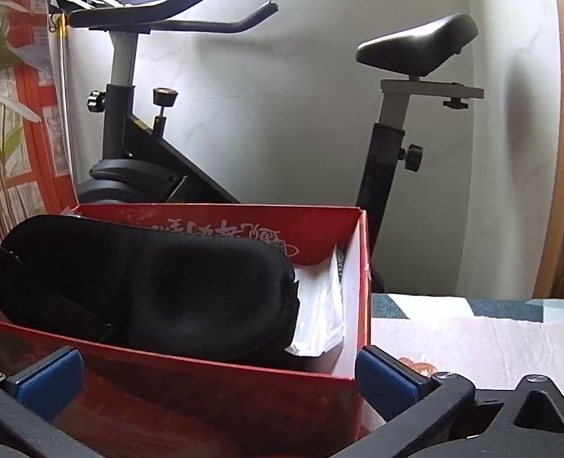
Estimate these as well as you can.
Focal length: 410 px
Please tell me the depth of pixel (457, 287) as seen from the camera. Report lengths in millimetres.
The depth is 1160mm.
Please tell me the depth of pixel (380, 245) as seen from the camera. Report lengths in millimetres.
The depth is 1174mm.
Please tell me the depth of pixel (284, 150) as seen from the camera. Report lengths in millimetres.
The depth is 1123mm.
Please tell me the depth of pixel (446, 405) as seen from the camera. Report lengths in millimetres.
The depth is 78mm.
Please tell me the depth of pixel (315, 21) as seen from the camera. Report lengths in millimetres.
The depth is 984mm.
